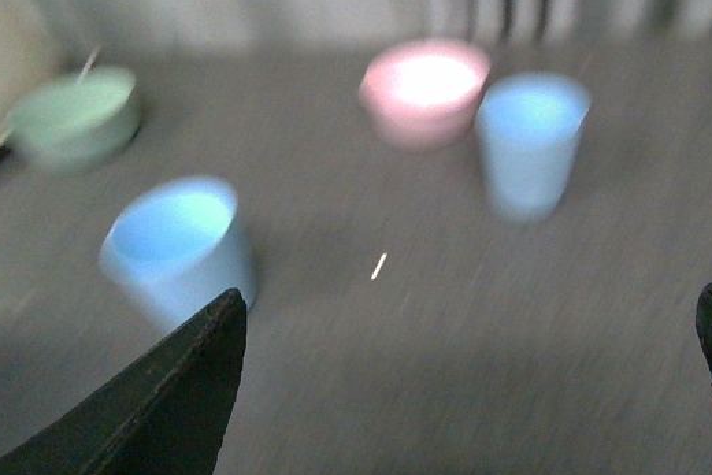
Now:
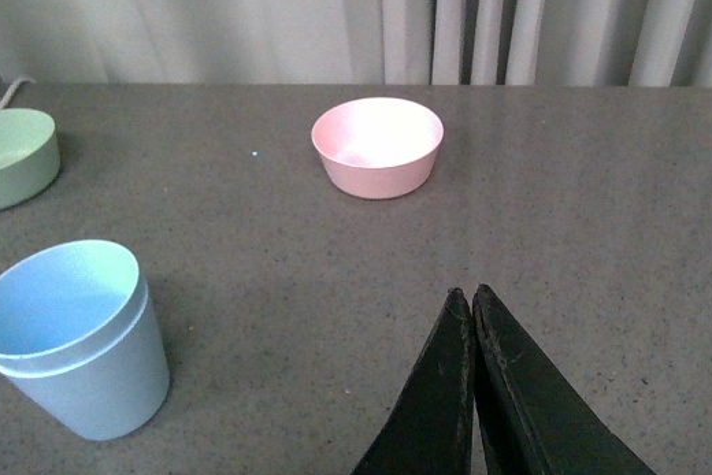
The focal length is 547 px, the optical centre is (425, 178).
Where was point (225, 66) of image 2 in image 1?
[278, 25]
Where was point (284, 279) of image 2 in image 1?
[345, 209]
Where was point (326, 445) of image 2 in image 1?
[390, 340]
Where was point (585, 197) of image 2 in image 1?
[624, 132]
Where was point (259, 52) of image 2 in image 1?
[309, 11]
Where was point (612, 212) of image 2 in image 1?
[651, 145]
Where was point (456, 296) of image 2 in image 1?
on the gripper
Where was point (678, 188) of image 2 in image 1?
out of view
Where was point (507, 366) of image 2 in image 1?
on the gripper
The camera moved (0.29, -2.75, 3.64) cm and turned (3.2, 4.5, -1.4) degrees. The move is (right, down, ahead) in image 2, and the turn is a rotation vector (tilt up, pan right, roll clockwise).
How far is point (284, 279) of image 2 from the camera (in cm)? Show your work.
In image 1: (345, 209)
Lens distortion: small
With the camera's turn undone = (345, 209) rotated by (-3.2, -4.5, 1.4) degrees = (299, 238)
Parallax in y = 238 - 279 = -41 px
Pixels from centre = 238 - 178 = 60 px
Depth = (focal length * move down - pixels from centre * move ahead) / parallax = (547 * (-2.75) - 60 * 3.64) / (-41) = (-1504.25 - 218.4) / (-41) = -1722.65 / (-41) = 42.0 cm
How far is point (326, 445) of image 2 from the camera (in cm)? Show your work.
In image 1: (390, 340)
Lens distortion: small
With the camera's turn undone = (390, 340) rotated by (-3.2, -4.5, 1.4) degrees = (341, 374)
Parallax in y = 374 - 445 = -71 px
Pixels from centre = 374 - 178 = 196 px
Depth = (focal length * move down - pixels from centre * move ahead) / parallax = (547 * (-2.75) - 196 * 3.64) / (-71) = (-1504.25 - 713.44) / (-71) = -2217.69 / (-71) = 31.2 cm
